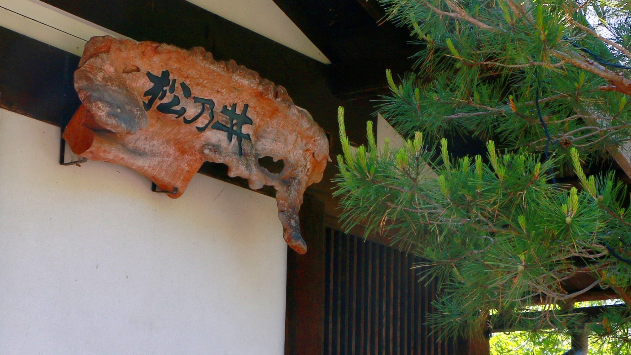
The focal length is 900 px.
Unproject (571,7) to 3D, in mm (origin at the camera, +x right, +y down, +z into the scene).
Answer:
(820, -547, 2958)

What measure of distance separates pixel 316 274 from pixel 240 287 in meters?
0.44

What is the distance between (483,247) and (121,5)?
177 cm

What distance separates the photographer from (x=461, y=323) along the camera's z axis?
13.4 ft

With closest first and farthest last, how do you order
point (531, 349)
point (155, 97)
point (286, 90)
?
point (155, 97), point (286, 90), point (531, 349)

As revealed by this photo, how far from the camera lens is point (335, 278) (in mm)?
4578

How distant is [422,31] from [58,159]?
144 centimetres

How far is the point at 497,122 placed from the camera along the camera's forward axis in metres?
3.62

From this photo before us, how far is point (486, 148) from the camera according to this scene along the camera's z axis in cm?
575

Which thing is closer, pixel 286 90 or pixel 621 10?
pixel 621 10

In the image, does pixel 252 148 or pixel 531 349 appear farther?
pixel 531 349

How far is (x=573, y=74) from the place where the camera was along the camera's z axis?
322cm

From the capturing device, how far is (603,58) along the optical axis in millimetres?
3456

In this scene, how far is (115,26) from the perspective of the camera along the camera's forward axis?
368 centimetres

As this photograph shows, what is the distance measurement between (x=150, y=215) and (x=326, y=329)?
119cm

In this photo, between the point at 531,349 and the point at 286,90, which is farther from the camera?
the point at 531,349

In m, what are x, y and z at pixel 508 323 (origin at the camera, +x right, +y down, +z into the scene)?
(0.93, 0.70, 4.40)

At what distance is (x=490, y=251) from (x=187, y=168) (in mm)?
1374

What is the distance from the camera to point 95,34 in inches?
143

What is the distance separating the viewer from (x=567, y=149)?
11.2 ft

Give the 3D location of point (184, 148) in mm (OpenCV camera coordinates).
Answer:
(-535, -118, 3671)

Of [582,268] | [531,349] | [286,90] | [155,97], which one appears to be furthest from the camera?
[531,349]

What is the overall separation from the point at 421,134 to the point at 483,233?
1.60 feet
